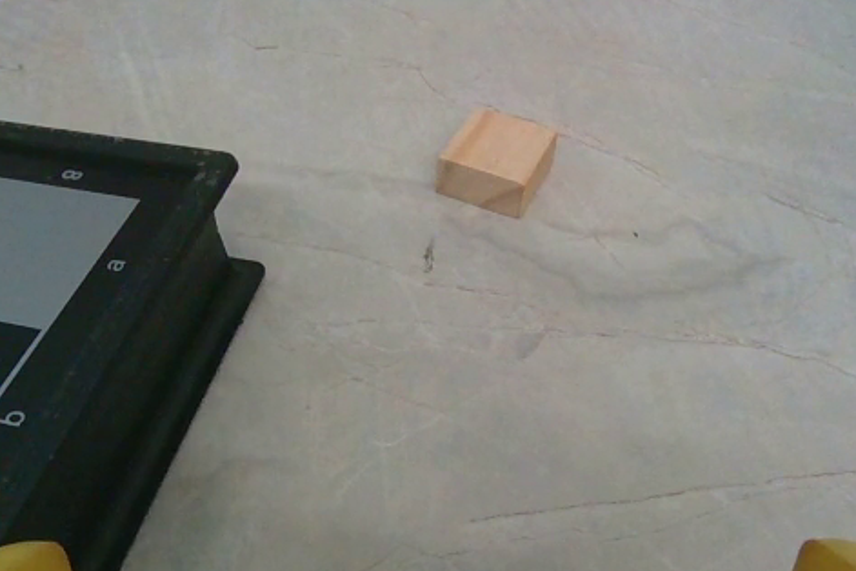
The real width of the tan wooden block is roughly 3.3 centimeters.
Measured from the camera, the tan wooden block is 22.1 centimeters away.
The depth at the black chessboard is 14.3 centimeters.
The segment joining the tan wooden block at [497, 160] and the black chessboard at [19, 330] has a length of 14.0 centimeters.
